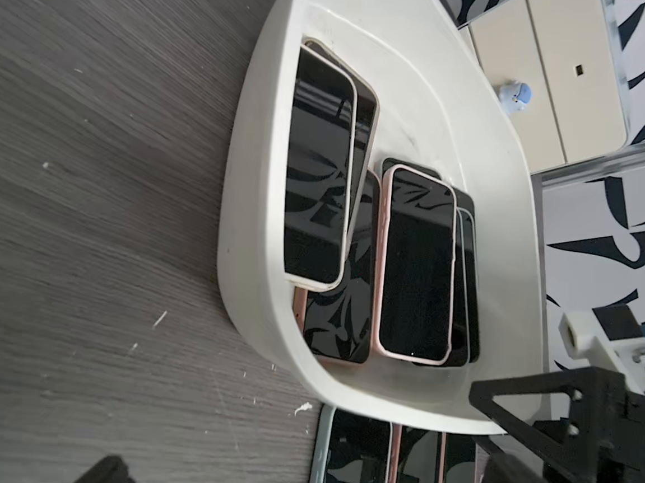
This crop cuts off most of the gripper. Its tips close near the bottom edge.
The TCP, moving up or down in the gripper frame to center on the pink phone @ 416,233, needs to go 1.3 inches down.
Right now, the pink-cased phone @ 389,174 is 10.4 inches from the gripper tips.
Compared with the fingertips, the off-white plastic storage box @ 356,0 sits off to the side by 1.6 inches to the right.
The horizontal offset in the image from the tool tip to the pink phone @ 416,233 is 3.9 inches to the right.
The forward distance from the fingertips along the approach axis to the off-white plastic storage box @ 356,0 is 10.4 inches.
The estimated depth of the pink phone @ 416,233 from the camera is 12.7 inches.
